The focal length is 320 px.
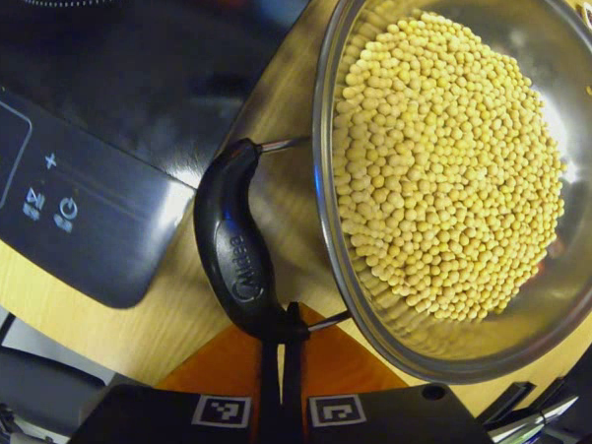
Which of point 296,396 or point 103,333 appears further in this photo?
point 103,333

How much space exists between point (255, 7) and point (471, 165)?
15.4 centimetres

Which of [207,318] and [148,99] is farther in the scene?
[207,318]

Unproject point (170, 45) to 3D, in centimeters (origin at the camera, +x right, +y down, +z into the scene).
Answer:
(-5.2, -8.1, 10.3)

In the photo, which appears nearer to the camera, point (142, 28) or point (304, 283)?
point (142, 28)

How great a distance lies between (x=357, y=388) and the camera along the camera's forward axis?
3.34 inches

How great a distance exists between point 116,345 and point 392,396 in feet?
0.50

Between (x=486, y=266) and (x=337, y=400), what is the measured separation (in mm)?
154

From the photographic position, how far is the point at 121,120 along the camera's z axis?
4.10 inches

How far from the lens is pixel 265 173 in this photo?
0.484ft

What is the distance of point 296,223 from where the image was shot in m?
0.16

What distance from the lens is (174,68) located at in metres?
0.11

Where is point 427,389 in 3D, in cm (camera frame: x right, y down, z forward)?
(3.8, 5.6, 7.4)

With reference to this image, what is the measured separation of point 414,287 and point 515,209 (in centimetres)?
9.6

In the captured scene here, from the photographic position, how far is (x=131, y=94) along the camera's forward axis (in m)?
0.10

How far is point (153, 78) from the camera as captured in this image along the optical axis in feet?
0.34

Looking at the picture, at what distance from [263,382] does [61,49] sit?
17.0 centimetres

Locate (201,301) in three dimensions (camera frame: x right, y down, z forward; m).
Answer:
(-0.048, 0.048, 0.154)

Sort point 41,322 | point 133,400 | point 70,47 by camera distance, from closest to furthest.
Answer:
point 133,400
point 70,47
point 41,322

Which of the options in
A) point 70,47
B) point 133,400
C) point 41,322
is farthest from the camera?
point 41,322

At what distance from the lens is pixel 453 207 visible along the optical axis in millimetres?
167

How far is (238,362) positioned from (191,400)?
1.27 inches

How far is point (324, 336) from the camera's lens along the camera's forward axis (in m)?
0.12
